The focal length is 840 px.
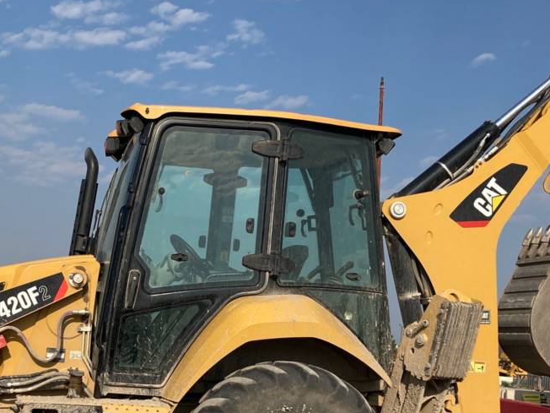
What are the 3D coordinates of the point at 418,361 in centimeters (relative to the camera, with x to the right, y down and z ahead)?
(92, 101, 560)

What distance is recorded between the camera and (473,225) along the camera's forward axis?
6051mm

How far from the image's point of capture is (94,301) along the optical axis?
539 centimetres

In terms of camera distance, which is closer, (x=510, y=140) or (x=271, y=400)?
(x=271, y=400)

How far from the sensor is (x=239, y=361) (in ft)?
17.5

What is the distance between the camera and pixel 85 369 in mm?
5268

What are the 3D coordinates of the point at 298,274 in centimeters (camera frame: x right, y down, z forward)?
(14, 44, 543)

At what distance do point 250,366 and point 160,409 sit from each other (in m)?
0.60

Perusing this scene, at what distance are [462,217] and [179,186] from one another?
2010 mm

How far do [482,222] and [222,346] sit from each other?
2172 millimetres

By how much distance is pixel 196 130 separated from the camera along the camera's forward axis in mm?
5418

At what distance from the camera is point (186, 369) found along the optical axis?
16.6ft

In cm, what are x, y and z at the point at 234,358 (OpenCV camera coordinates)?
(-25, 96, 531)

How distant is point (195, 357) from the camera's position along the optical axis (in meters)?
5.06

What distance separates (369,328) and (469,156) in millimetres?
1553

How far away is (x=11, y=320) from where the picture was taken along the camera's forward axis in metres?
5.21

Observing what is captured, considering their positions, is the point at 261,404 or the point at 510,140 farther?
the point at 510,140

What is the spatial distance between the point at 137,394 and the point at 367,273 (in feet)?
5.59

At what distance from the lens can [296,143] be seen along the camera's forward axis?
558 centimetres

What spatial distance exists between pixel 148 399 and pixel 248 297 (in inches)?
34.9
